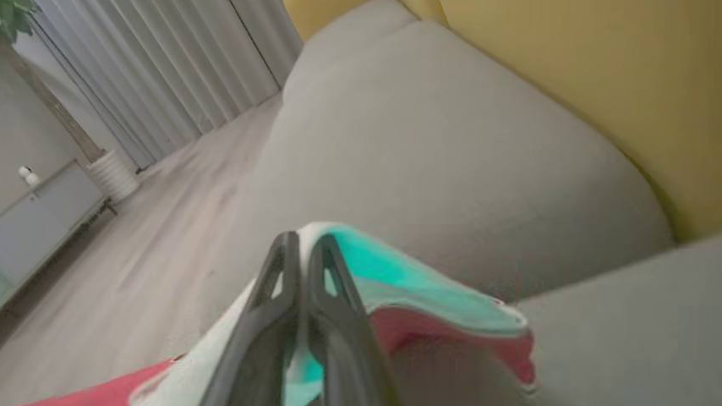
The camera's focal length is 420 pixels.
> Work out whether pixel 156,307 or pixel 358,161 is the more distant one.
pixel 156,307
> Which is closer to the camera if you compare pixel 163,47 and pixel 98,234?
pixel 98,234
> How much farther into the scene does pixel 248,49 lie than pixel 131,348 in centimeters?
224 cm
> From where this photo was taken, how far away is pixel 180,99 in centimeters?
363 cm
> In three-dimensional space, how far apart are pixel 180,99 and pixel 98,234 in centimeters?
151 cm
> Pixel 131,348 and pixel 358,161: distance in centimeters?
109 cm
